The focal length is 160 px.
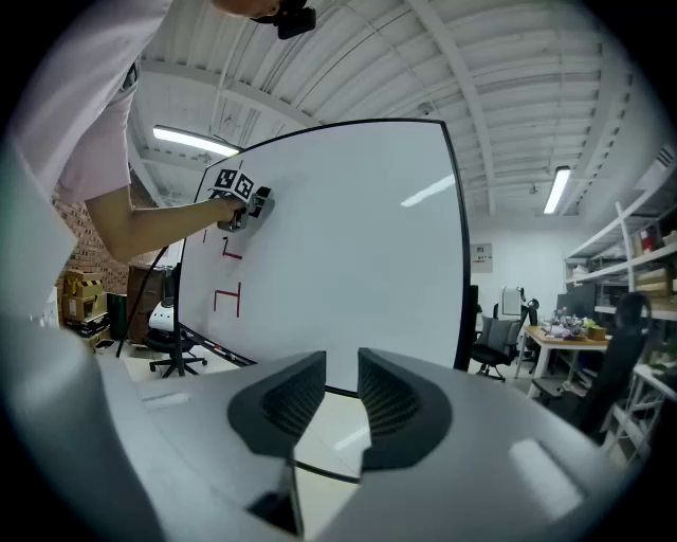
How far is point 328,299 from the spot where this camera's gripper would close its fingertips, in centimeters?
31.1

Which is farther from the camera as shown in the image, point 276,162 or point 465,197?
point 465,197

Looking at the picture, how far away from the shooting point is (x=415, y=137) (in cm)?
40.8

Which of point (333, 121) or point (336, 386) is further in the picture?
point (333, 121)

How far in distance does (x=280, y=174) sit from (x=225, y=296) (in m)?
0.498

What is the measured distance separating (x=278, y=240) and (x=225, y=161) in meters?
0.663

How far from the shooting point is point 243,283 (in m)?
0.498

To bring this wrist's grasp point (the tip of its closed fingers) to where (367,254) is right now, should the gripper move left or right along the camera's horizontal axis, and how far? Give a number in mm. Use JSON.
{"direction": "right", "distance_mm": 80}

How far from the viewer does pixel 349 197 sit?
435mm

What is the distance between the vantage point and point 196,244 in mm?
613

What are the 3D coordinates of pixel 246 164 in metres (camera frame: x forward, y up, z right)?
(0.584, 0.475, -0.416)

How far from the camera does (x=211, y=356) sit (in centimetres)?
158.5

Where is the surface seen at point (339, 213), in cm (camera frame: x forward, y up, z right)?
(43.7, 16.0, -0.1)

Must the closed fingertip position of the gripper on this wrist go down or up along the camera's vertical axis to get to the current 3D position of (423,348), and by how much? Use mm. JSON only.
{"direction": "down", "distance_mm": 141}

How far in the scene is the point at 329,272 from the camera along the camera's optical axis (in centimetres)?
42.4

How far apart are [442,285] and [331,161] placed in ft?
1.636

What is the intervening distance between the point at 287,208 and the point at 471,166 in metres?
2.871

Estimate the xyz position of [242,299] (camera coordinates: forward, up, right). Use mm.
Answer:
(492, -100, -330)

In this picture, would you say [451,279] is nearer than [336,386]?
Yes

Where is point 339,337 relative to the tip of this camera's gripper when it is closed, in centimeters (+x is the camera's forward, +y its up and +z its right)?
(29.0, -12.3, 0.6)

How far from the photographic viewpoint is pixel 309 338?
16.38 inches

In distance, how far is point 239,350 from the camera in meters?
0.474

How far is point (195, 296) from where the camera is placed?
0.575 m

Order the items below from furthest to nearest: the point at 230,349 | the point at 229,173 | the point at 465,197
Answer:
the point at 465,197, the point at 230,349, the point at 229,173

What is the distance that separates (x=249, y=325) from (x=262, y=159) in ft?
2.169

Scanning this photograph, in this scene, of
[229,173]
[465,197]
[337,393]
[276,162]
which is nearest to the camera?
[229,173]

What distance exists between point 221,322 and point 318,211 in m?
0.542
